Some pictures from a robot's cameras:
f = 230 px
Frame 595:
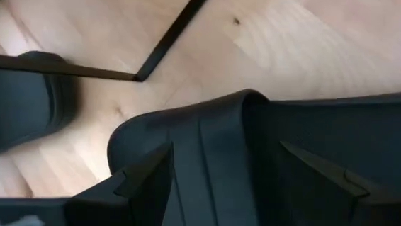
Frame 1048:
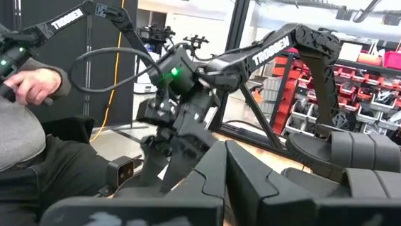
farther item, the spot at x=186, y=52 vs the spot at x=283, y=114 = The spot at x=283, y=114
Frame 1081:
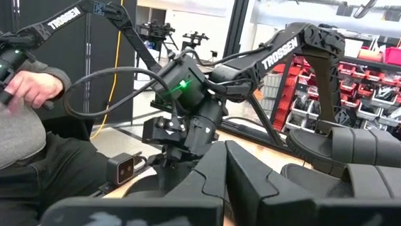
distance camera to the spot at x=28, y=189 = 61.5 centimeters
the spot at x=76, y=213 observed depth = 3.5 centimeters
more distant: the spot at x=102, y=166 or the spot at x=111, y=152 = The spot at x=111, y=152
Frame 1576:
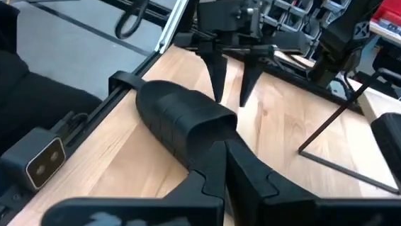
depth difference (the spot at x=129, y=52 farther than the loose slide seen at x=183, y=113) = 158.2 centimeters
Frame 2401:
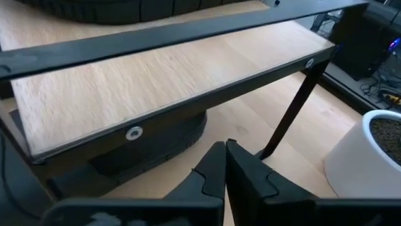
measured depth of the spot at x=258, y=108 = 32.1 centimeters
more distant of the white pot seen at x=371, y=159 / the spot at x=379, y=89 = The spot at x=379, y=89
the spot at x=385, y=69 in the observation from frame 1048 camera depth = 170.0 centimeters
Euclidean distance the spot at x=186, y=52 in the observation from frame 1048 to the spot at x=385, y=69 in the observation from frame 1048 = 194.4 centimeters
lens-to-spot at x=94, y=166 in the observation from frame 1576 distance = 26.8 centimeters
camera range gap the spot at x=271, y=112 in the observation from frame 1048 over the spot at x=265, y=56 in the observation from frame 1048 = 213.6 centimeters
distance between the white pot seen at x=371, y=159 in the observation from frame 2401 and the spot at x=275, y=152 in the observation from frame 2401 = 9.5 centimeters
